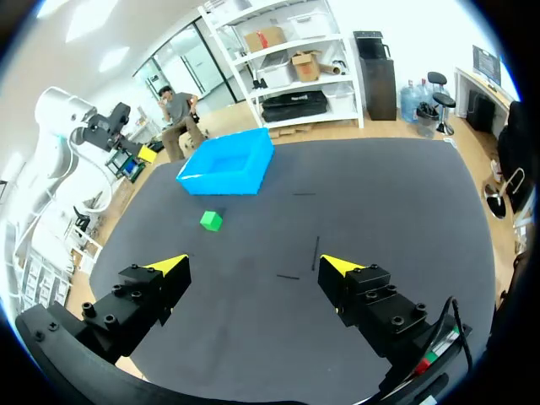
the spot at pixel (262, 300) camera range (centimeters)	24
depth of the spot at pixel (283, 177) (centimeters)	40
camera range to the spot at pixel (183, 331) (centimeters)	24
camera range to the spot at pixel (134, 97) (centimeters)	340
distance from camera to the spot at pixel (191, 55) (centimeters)	270
camera range to the spot at pixel (388, 215) (centimeters)	24
